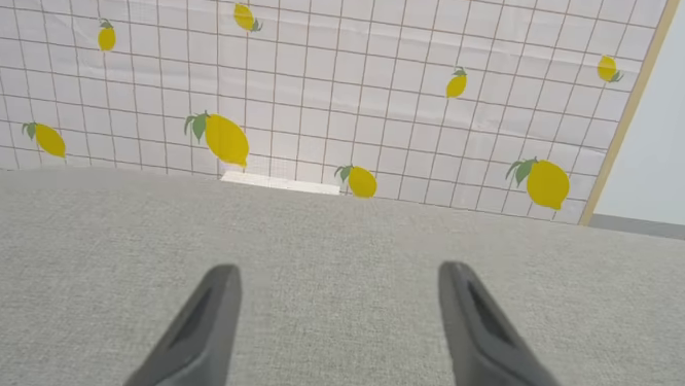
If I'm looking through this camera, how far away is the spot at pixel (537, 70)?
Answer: The camera is separated from the spot at pixel (537, 70) by 86.5cm.
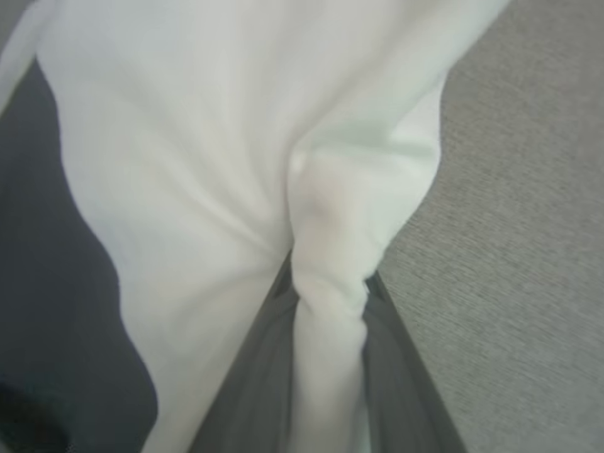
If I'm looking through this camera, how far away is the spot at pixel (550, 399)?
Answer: The camera is separated from the spot at pixel (550, 399) by 13.0cm.
